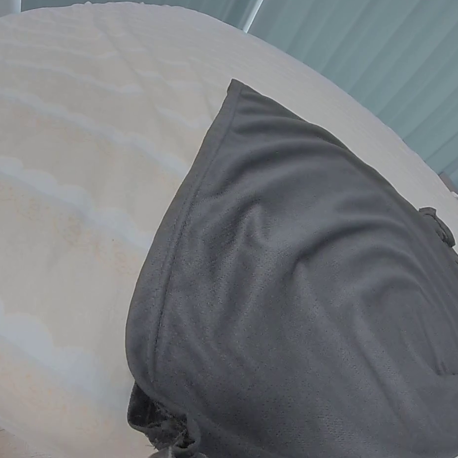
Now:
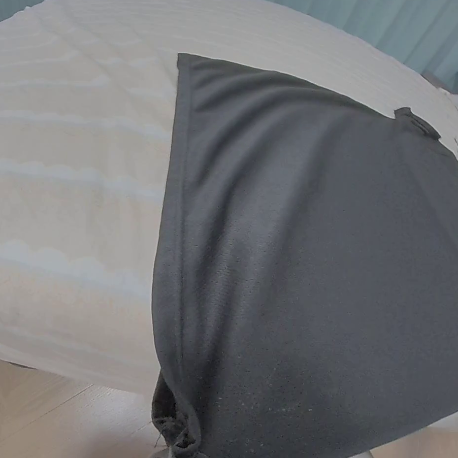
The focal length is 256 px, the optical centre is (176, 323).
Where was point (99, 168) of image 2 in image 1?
[90, 189]
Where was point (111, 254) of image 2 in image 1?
[65, 319]
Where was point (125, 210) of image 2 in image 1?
[105, 258]
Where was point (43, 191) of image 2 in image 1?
[7, 199]
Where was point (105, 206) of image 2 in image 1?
[79, 245]
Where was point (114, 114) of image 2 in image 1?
[132, 130]
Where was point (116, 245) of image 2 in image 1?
[77, 308]
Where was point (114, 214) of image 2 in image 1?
[88, 261]
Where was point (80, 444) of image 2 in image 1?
out of view
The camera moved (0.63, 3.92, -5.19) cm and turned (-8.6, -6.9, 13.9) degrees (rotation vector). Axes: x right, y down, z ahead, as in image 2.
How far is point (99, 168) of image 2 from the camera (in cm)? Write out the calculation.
Same point in image 1: (90, 189)
Lens distortion: too large to triangulate
Estimated depth: about 18.5 cm
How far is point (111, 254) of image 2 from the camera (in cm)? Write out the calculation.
Same point in image 1: (65, 319)
Lens distortion: too large to triangulate
Estimated depth: about 16.9 cm
